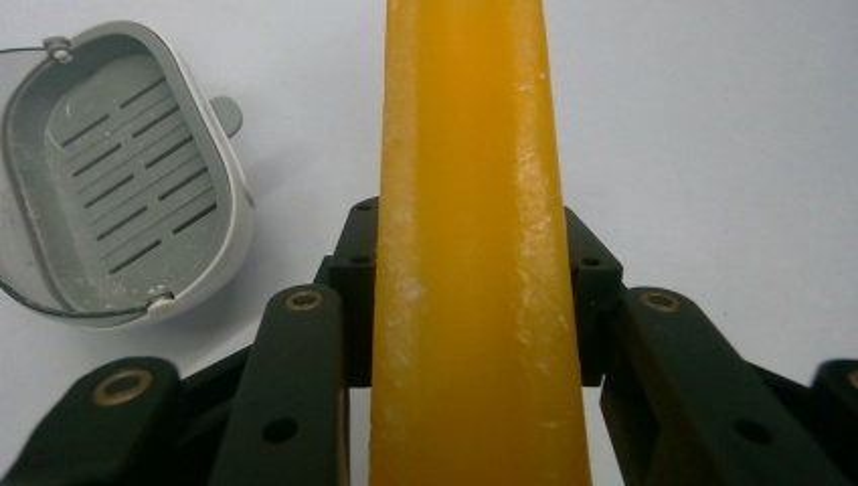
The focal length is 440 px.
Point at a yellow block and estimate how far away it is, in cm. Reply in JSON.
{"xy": [478, 414], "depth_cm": 6.6}
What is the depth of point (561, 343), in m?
0.070
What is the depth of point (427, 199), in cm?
7.6
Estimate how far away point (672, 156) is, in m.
0.241
